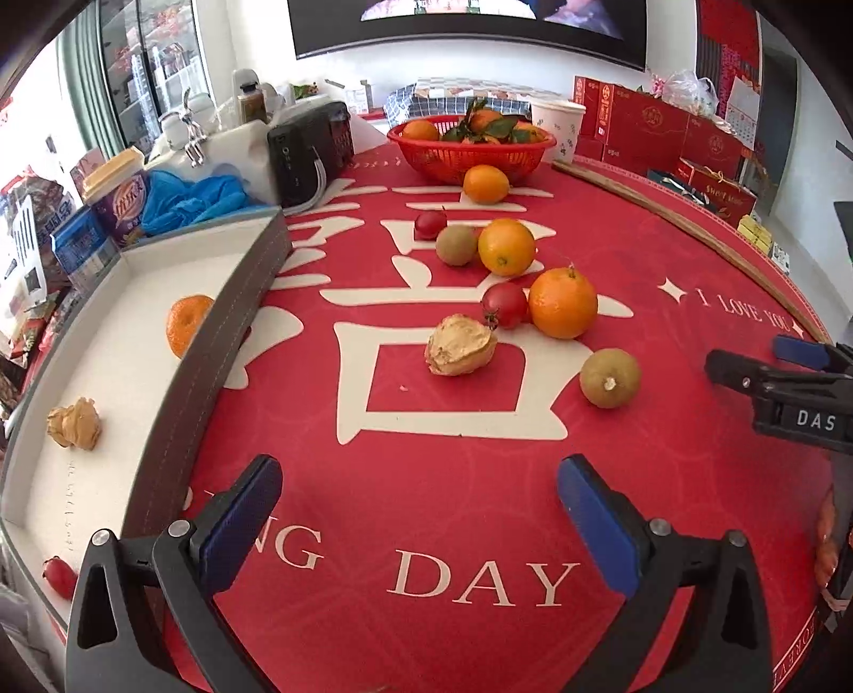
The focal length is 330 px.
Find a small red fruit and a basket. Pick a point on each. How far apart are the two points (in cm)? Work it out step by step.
Small red fruit: at (505, 301), depth: about 14.7 cm
Basket: at (445, 162), depth: about 24.0 cm
Gap across the image: about 14.4 cm
Depth gap = 24.0 - 14.7 = 9.3 cm
Total distance = sqrt(gap across the image^2 + depth gap^2) = sqrt(14.4^2 + 9.3^2) = 17.1 cm
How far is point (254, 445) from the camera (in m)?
0.129
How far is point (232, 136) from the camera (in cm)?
20.3
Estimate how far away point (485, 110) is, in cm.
23.2
